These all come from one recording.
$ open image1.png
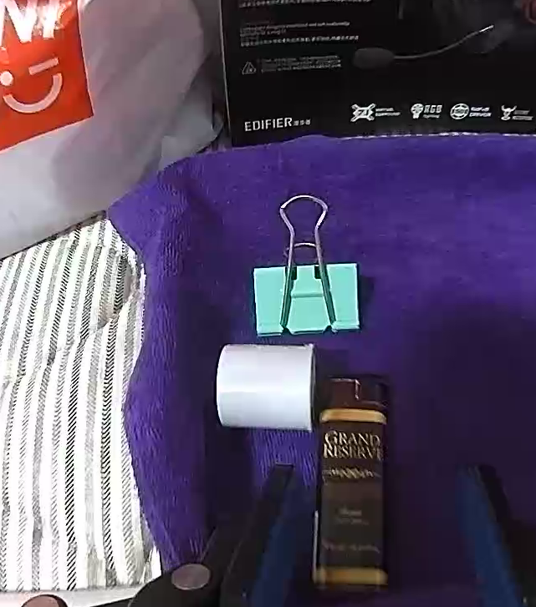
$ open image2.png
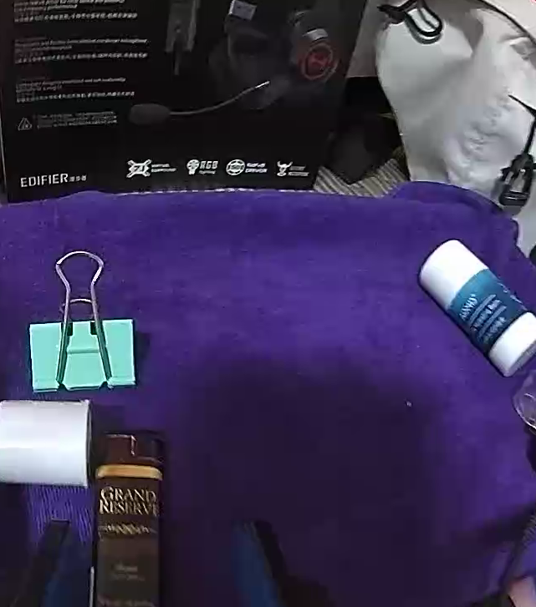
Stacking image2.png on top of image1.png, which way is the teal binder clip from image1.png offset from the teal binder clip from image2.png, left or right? right
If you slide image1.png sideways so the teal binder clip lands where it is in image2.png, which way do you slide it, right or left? left
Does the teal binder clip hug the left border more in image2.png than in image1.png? yes
